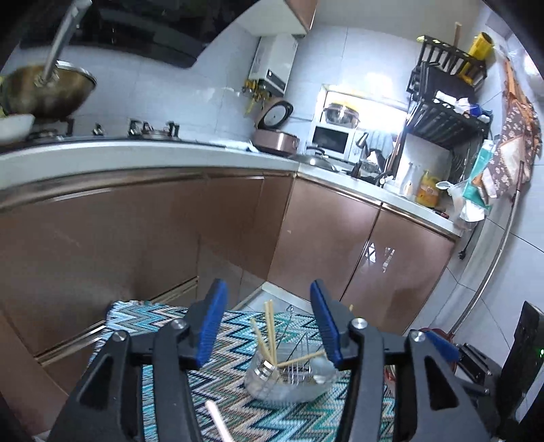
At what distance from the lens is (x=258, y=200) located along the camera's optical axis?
0.798 m

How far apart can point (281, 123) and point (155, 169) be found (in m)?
1.381

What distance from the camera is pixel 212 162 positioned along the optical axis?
1.610ft

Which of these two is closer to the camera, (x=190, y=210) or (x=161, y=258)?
(x=161, y=258)

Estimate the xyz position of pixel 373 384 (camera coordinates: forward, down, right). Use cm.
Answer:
(5.0, 5.3, 3.5)

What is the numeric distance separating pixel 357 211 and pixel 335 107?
90.4 cm

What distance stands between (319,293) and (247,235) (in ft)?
2.369

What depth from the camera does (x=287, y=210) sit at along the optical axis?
1089mm

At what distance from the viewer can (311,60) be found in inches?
50.64

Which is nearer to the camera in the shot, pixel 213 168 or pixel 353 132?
pixel 213 168

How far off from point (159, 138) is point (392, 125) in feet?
4.976

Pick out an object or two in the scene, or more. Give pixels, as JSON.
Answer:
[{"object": "pale stick", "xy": [218, 420]}]

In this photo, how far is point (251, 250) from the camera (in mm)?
910

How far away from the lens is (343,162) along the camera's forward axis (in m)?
1.368

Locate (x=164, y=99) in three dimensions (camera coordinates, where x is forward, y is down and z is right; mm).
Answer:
(769, -624, -505)

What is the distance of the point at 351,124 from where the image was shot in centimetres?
131.7

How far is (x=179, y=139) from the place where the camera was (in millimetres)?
650

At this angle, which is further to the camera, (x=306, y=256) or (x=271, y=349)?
(x=306, y=256)
